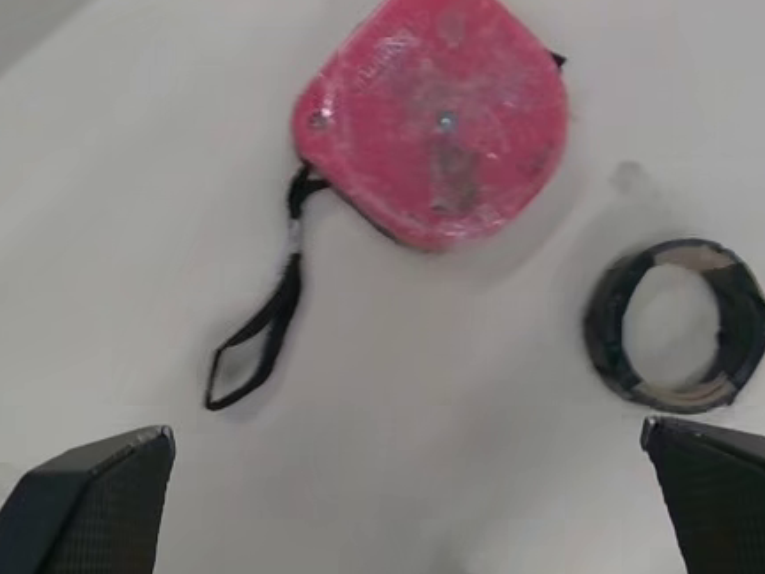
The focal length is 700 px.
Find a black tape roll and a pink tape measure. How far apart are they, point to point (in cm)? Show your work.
Black tape roll: pixel (746, 314), depth ≈ 17.3 cm
Pink tape measure: pixel (431, 121), depth ≈ 16.4 cm
Difference across the image ≈ 9.1 cm
Depth difference = 17.3 - 16.4 = 0.9 cm
Straight-line distance = sqrt(difference across the image^2 + depth difference^2) = sqrt(9.1^2 + 0.9^2) = 9.1 cm
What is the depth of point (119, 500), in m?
0.081
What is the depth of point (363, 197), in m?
0.166
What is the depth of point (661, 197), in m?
0.179
